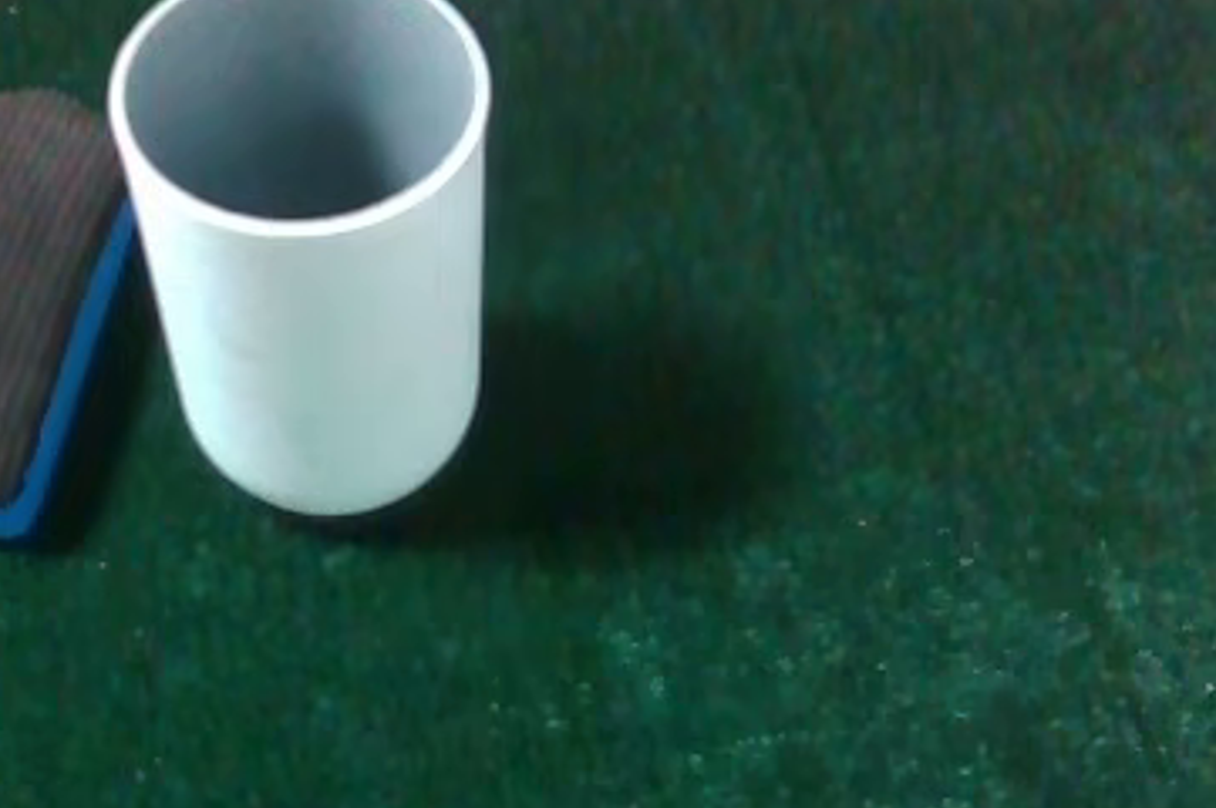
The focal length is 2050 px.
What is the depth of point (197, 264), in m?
0.388
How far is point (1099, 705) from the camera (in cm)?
43.7
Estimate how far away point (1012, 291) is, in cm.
49.3
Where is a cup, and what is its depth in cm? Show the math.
Location: (301, 102)
Endpoints: (148, 276), (482, 193)
Span in pixels = sqrt((482 - 148)^2 + (276 - 193)^2) = 344 px
True span ≈ 6.7 cm
Distance = focal length * true span / span in pixels = 2050 * 6.7 / 344 = 39.9 cm
